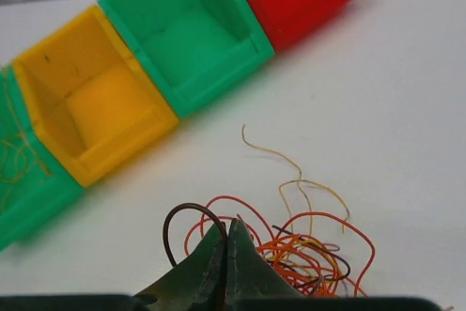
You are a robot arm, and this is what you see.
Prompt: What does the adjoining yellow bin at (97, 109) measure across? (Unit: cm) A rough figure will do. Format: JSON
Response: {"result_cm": 12}

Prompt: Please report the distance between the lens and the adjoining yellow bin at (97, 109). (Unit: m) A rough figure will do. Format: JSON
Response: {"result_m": 0.46}

